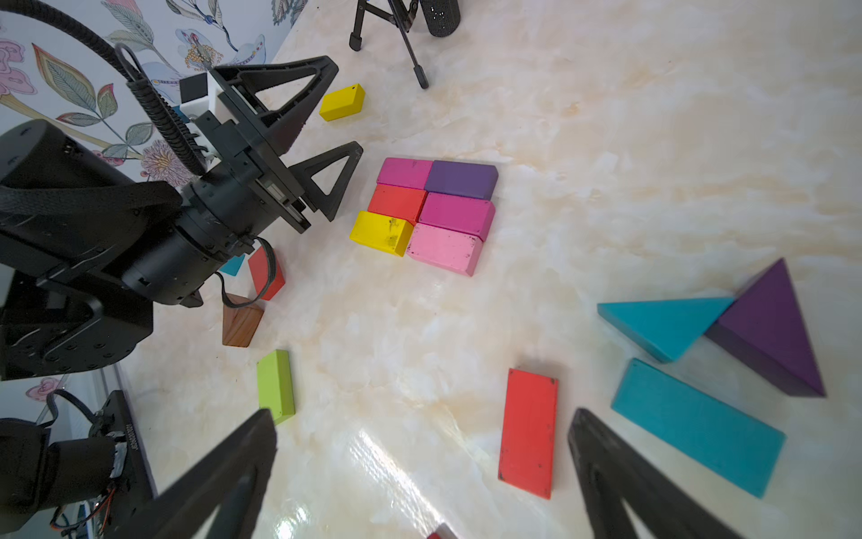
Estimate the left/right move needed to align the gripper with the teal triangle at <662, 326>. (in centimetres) 12.4 to the right
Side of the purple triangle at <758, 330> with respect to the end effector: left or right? right
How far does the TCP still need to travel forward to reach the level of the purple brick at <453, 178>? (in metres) 0.205
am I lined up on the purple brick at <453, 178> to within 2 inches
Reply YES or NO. YES.
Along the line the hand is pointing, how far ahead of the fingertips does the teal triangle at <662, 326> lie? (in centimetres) 6.3
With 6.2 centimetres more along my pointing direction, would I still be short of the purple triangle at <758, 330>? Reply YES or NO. NO.
